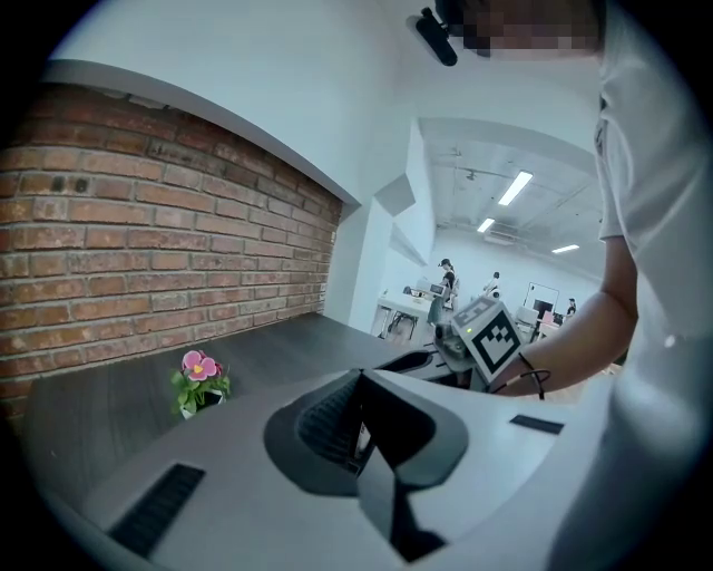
- Say the depth of the point at (309, 218).
- 30.0 inches.
- Quick one: the point at (338, 135) or the point at (514, 268), which is farther out from the camera?
- The point at (514, 268).
- How far away from the viewer does the point at (433, 180) sit?
- 112.6 inches.
